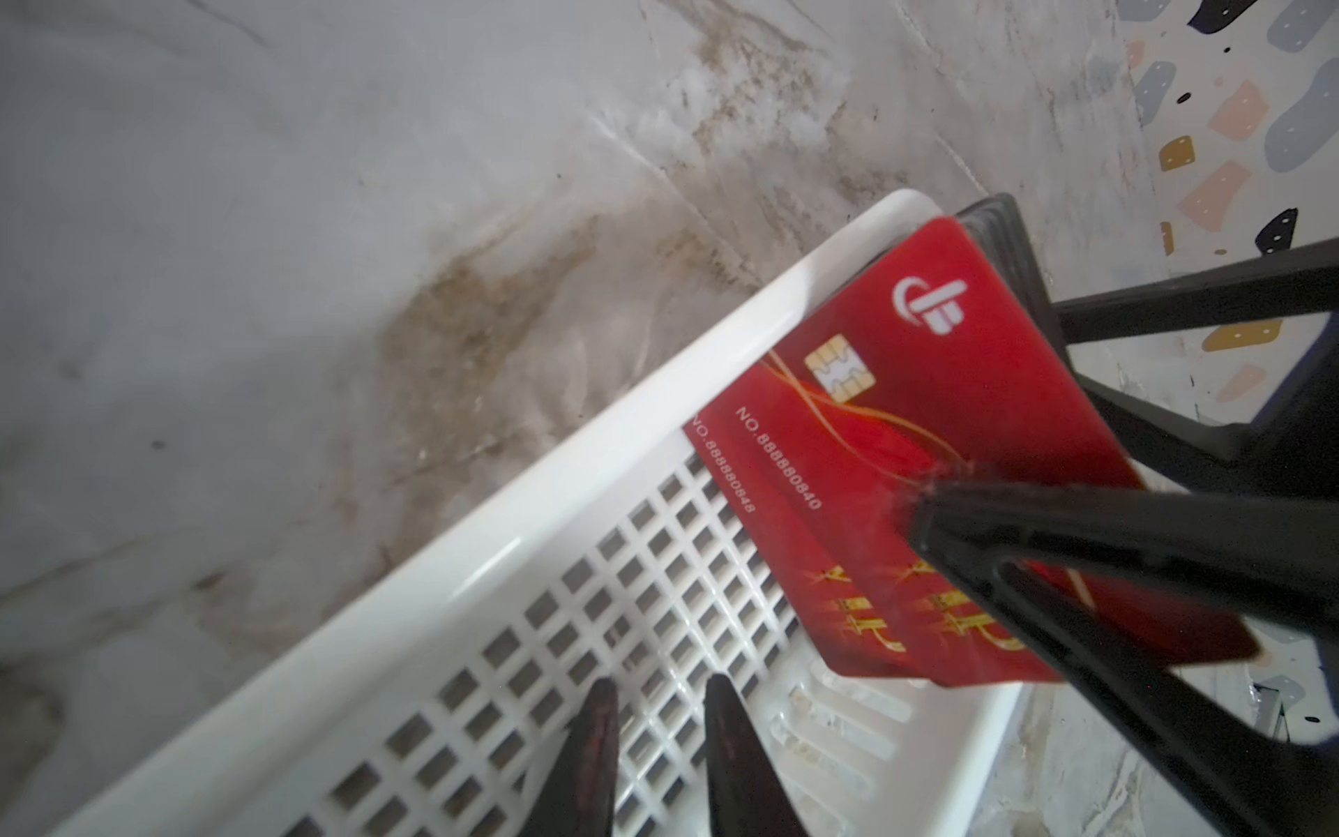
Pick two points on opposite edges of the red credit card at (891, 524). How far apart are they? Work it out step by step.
Real span ≈ 7.2 cm
Edges: (789, 599), (1079, 388)
Span in the image = √((1079 - 789)² + (599 - 388)²) = 359 px
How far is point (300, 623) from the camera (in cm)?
7.1
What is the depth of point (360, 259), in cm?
8.0
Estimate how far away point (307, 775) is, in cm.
7.0
